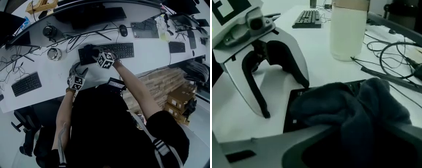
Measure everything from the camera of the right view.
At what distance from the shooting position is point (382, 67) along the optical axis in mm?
221

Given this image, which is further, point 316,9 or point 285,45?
point 316,9

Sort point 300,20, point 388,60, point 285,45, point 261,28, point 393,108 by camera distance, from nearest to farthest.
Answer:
point 393,108, point 261,28, point 285,45, point 388,60, point 300,20

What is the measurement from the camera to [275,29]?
0.185 metres

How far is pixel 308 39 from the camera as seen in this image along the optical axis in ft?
1.271

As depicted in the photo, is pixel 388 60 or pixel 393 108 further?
pixel 388 60

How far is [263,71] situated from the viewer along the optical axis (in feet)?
0.854

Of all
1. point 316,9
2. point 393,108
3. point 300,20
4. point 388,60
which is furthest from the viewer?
point 316,9

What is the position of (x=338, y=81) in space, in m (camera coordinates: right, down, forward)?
(0.041, -0.005, 0.217)

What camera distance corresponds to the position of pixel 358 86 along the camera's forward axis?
0.165m

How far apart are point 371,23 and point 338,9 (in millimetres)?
372

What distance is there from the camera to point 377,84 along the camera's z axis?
10.0 centimetres

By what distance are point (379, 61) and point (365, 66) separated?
5.3 cm

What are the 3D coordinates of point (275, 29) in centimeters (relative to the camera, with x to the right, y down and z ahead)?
(-7.7, -8.8, 18.4)

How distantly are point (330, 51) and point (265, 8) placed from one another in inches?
74.03

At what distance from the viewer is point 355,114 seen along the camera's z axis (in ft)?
0.303

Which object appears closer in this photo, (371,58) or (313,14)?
(371,58)

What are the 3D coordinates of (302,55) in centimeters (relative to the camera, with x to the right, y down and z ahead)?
(-2.6, -4.7, 19.1)

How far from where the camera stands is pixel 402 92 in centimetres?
16.8

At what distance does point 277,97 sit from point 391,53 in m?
0.337

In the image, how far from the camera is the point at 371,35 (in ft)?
1.341

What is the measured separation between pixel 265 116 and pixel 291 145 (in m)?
0.120

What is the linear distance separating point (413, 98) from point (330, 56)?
8.93 inches
